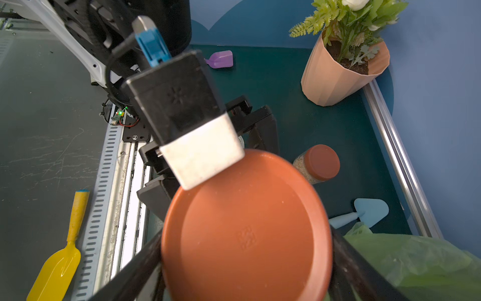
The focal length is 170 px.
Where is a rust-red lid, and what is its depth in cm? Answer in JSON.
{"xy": [248, 247], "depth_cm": 7.4}
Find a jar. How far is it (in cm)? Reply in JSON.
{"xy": [318, 164], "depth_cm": 40.9}
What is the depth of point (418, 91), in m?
0.459
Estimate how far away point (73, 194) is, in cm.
42.2
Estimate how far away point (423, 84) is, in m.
0.447
